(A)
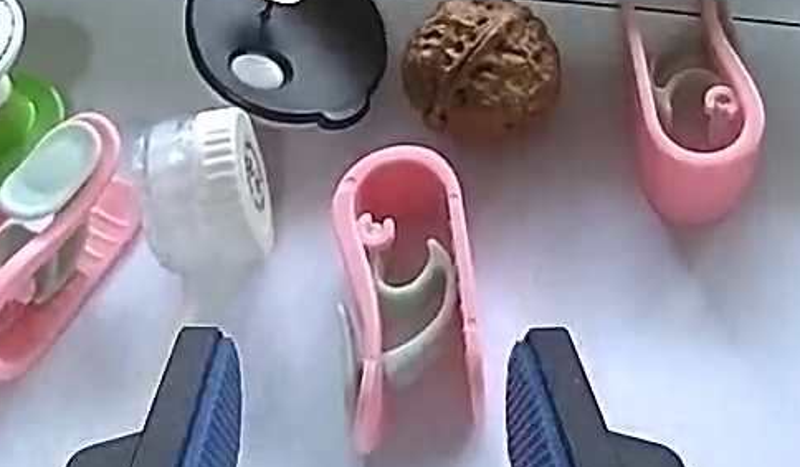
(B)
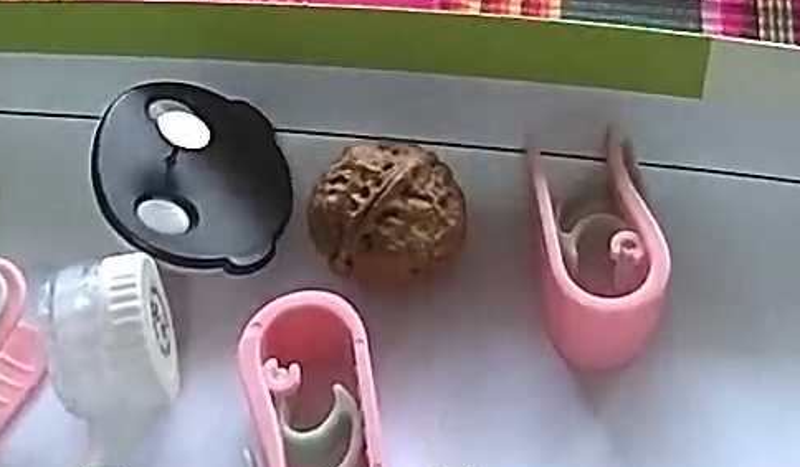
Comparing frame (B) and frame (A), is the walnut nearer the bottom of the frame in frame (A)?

no

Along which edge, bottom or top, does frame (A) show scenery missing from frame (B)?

bottom

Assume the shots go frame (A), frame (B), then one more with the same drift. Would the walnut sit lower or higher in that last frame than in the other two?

lower

